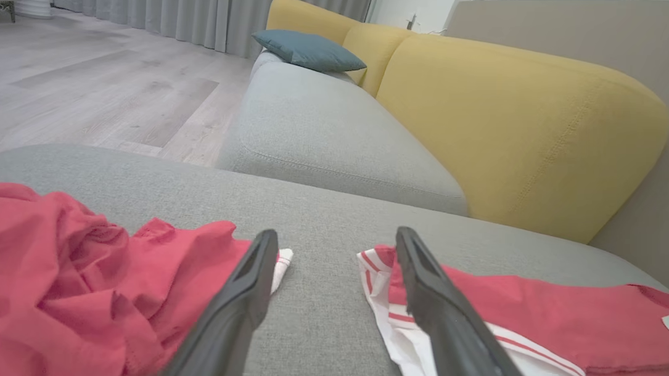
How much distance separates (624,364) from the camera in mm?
233

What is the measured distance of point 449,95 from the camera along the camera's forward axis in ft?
3.111

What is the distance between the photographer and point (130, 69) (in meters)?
1.873

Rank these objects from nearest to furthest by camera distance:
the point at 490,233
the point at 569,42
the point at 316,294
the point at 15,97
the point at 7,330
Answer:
the point at 7,330
the point at 316,294
the point at 490,233
the point at 569,42
the point at 15,97

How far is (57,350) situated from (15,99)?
156.7 centimetres

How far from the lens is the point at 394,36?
63.23 inches

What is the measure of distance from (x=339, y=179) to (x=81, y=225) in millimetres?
460

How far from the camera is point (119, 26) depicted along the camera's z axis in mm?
2957

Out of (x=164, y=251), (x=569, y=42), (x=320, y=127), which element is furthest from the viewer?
(x=569, y=42)

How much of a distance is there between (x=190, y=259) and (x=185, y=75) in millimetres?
2279

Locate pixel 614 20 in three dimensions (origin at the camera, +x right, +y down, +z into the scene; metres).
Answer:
(0.773, -0.467, 0.822)

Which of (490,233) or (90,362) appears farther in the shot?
(490,233)

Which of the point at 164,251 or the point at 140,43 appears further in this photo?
the point at 140,43

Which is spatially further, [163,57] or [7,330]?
[163,57]

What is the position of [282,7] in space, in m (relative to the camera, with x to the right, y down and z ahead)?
(-0.434, -1.502, 2.597)

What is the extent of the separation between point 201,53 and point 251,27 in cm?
70.3

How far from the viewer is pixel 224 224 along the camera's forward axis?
0.778 feet

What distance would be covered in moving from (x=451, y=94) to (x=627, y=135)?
1.522ft

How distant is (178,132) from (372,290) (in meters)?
1.298

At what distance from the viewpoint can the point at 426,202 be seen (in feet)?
2.125

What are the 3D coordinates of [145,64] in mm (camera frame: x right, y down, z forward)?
(-1280, -837, 2070)

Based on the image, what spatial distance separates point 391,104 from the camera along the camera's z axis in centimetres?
137.1

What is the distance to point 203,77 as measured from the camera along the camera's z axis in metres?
2.206
